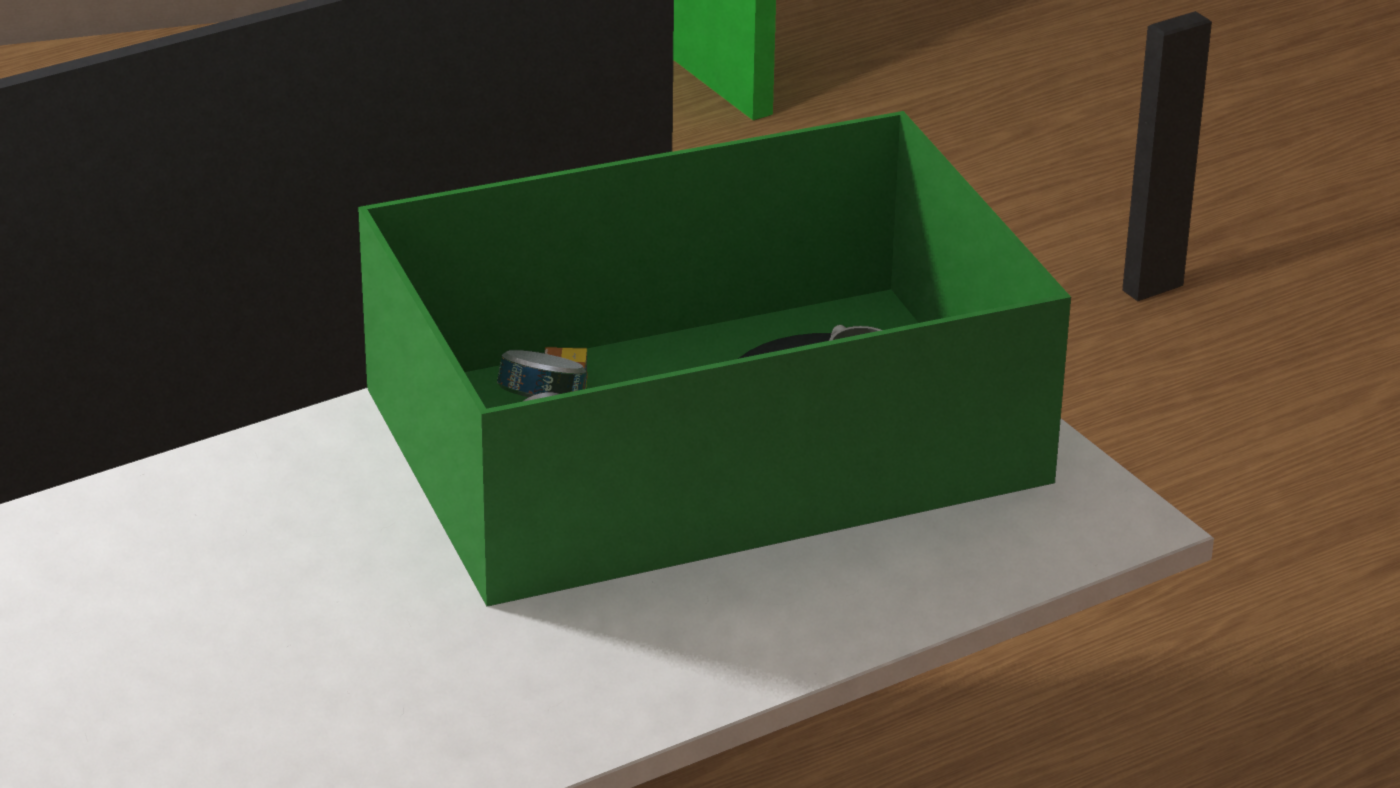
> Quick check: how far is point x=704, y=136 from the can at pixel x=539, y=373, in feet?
9 feet
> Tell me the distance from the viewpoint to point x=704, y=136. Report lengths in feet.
19 feet
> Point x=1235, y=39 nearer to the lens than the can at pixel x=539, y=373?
no
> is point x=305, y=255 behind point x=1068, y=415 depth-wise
no
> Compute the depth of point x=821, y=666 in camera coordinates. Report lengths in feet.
10 feet
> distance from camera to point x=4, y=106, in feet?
12 feet
